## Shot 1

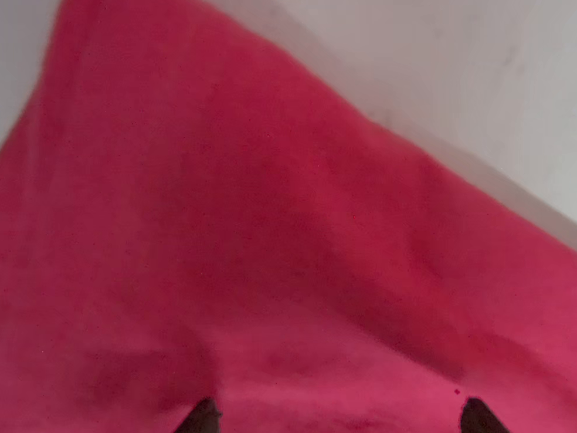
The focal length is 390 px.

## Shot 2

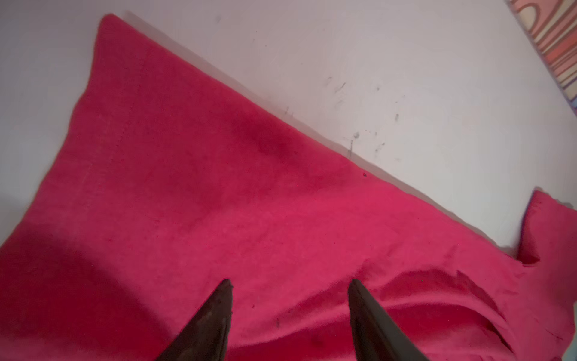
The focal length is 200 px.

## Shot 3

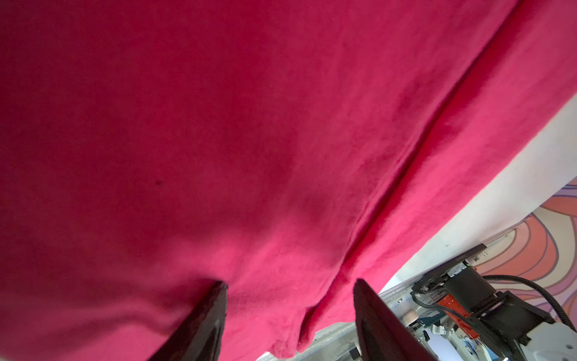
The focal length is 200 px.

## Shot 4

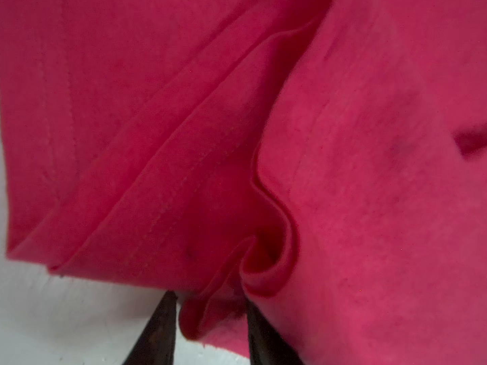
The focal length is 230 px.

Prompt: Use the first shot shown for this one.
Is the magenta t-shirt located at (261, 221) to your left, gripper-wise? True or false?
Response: true

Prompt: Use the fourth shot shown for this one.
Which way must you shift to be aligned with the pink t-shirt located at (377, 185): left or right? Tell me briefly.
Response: right

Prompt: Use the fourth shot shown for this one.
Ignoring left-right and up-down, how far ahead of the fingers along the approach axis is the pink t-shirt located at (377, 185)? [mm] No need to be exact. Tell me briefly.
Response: Something like 17 millimeters.

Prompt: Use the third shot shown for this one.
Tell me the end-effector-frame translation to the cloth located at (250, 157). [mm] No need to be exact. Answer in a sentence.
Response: Go 12 millimeters to the left, 64 millimeters up and 1 millimeter forward.

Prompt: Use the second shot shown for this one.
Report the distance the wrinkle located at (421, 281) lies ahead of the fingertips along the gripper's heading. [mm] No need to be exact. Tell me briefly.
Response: 72 millimeters more.

